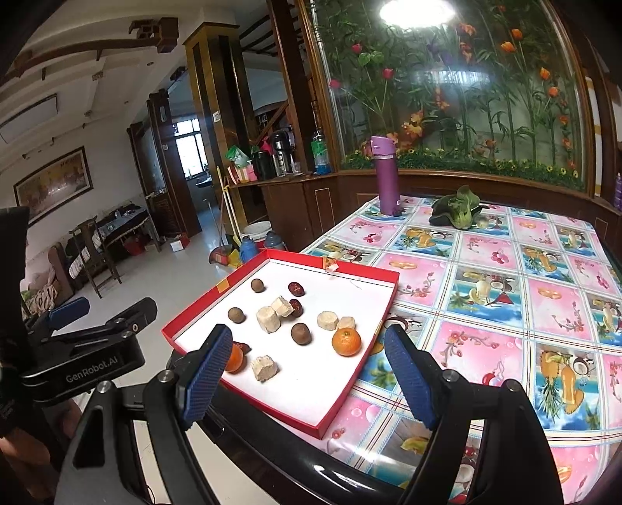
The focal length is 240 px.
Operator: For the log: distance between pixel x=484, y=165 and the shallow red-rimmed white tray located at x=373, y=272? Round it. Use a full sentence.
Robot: From pixel x=484, y=165 to the shallow red-rimmed white tray located at x=373, y=272 it is 123 centimeters.
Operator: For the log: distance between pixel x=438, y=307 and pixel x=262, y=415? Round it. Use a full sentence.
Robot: From pixel x=438, y=307 to pixel x=262, y=415 it is 26 centimeters.
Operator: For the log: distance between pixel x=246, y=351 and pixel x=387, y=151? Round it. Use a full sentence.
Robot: From pixel x=246, y=351 to pixel x=387, y=151 it is 54 centimeters.
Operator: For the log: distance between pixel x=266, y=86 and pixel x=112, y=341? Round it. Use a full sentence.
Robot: From pixel x=266, y=86 to pixel x=112, y=341 it is 558 centimeters.
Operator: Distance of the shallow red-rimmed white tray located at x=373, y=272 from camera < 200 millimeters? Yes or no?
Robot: no
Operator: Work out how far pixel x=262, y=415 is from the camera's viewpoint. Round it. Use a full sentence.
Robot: The distance from the camera to pixel x=262, y=415 is 20 centimeters.
